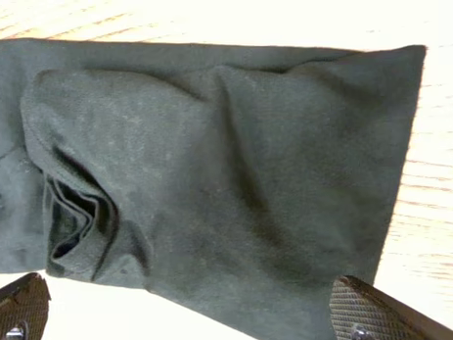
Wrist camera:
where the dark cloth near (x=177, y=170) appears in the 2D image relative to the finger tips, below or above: above
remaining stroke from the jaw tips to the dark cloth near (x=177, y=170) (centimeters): 10.5
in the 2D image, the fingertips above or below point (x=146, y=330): above
